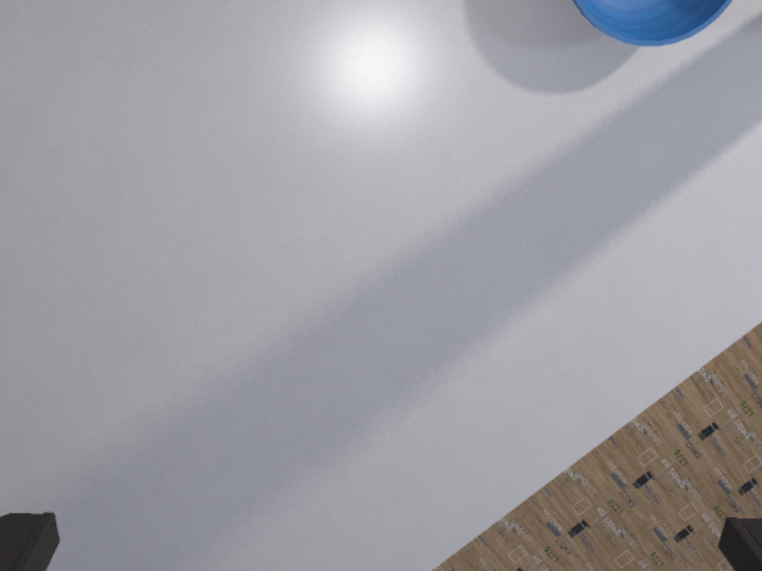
The gripper's remaining advance to be level with point (243, 563) is 262 millimeters.
Horizontally, point (101, 31) is offset from the gripper to the left.
In its own frame, the gripper should go toward point (243, 563) by 65 millimeters left and 293 millimeters down.
Projected onto the approach axis, the distance from the fingertips to point (101, 31) comes to 318 millimeters.
According to the wrist camera, point (101, 31) sits relative to the claw's center line at 54 millimeters up.
